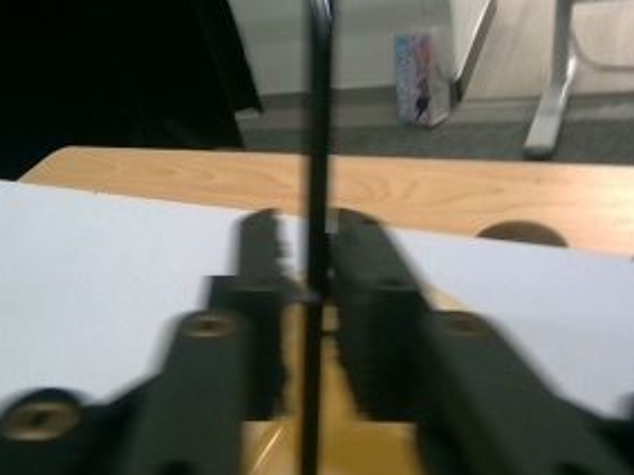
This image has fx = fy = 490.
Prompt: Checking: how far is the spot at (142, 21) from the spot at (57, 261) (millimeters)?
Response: Approx. 1086 mm.

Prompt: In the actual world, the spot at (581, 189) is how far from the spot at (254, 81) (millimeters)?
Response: Approx. 1711 mm.

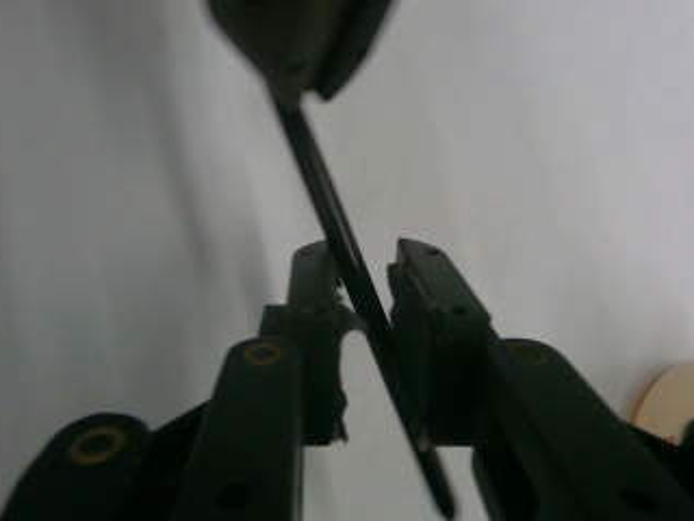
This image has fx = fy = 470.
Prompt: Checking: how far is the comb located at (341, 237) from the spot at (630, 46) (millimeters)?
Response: Approx. 257 mm.

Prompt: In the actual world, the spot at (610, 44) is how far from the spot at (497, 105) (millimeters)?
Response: Approx. 100 mm.

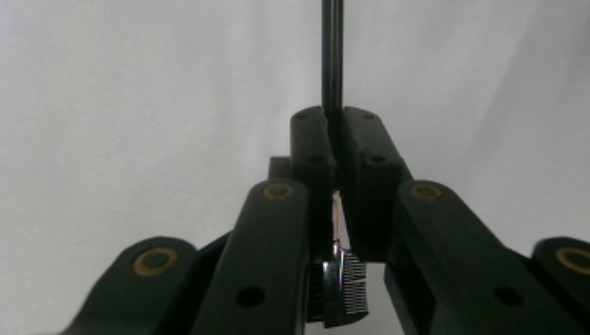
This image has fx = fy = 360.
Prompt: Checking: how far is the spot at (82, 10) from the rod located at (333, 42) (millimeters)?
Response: Approx. 108 mm.

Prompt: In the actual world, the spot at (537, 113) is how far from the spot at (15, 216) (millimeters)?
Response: Approx. 228 mm.

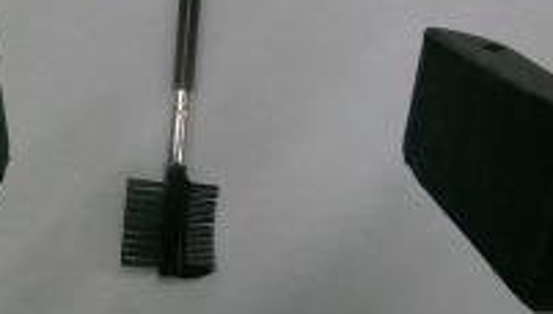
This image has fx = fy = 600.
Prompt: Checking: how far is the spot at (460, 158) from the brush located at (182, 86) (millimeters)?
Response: Approx. 85 mm.

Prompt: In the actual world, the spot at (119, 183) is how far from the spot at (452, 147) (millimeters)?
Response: Approx. 90 mm.

